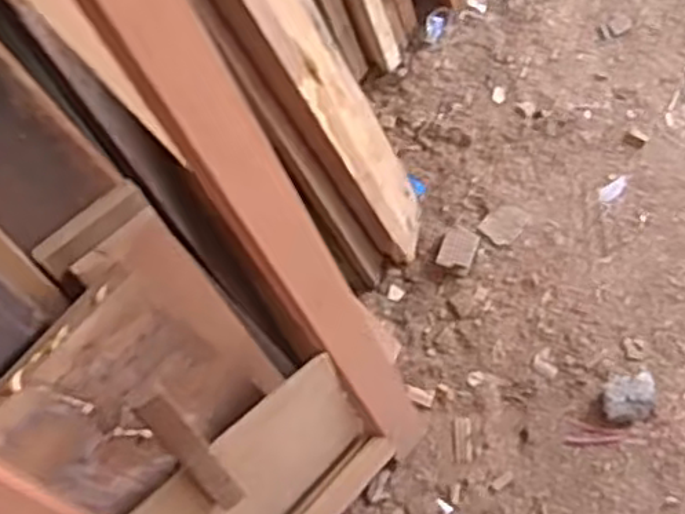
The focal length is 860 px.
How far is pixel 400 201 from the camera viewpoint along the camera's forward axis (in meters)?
1.528

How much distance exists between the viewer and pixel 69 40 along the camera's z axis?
0.858m

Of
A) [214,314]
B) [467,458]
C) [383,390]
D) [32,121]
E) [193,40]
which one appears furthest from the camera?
[467,458]

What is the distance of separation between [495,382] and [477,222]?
30.1cm

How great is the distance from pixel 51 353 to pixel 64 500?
8.09 inches

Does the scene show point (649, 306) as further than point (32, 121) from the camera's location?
Yes

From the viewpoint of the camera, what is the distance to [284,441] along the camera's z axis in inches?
47.43

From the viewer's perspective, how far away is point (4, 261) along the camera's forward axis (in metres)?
0.841

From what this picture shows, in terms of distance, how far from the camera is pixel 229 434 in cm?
110.4

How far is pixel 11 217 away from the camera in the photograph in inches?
35.60

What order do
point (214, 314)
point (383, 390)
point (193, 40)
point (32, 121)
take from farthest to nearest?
point (383, 390) > point (214, 314) > point (32, 121) > point (193, 40)

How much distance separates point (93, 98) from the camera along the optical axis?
0.915m

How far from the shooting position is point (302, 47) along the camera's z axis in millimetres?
1125

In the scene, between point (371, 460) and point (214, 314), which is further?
point (371, 460)

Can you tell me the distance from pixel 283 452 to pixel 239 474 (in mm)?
84

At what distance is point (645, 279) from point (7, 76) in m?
1.145

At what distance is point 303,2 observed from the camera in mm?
1107

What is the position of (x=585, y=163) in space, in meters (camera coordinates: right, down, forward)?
(0.463, -0.179, 1.632)

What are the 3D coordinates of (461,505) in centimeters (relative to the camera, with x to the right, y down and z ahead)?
(19.6, 41.0, 141.5)

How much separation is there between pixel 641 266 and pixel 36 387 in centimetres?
109.3

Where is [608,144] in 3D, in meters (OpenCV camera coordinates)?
(0.512, -0.217, 1.644)

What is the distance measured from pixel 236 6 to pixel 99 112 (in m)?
0.207

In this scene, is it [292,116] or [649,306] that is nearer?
[292,116]
